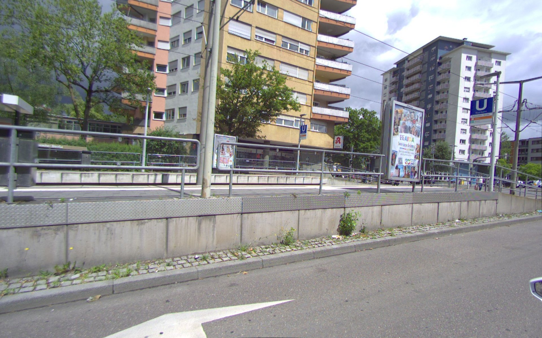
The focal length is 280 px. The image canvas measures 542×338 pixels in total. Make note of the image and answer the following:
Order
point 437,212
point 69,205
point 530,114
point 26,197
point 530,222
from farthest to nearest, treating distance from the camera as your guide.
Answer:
point 530,114 > point 530,222 > point 437,212 > point 26,197 > point 69,205

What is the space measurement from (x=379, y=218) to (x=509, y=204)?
24.5 feet

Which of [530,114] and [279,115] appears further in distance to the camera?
[279,115]

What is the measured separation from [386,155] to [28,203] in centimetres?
666

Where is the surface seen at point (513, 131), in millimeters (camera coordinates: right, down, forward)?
(20770, -3302, 24008)

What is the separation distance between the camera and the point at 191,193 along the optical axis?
15.6 ft

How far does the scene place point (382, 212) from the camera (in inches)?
261

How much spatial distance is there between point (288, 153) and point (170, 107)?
15472 mm

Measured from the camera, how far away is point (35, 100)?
86.5 ft

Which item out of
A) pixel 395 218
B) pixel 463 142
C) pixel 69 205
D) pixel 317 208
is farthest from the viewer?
pixel 463 142

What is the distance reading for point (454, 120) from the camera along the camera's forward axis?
76122mm

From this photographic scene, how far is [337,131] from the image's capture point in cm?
4072

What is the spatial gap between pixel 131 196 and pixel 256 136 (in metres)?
26.0

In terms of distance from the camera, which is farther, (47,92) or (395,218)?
(47,92)

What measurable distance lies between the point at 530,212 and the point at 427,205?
573 centimetres

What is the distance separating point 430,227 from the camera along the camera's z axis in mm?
6920

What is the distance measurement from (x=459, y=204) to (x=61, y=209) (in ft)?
32.1

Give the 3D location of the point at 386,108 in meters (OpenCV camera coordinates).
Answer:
(2.74, -1.47, 6.75)

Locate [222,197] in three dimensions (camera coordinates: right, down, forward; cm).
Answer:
(-83, 42, 453)

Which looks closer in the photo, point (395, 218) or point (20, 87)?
point (395, 218)

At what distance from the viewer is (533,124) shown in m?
23.0

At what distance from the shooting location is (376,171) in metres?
6.63

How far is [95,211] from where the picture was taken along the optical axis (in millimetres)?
3631
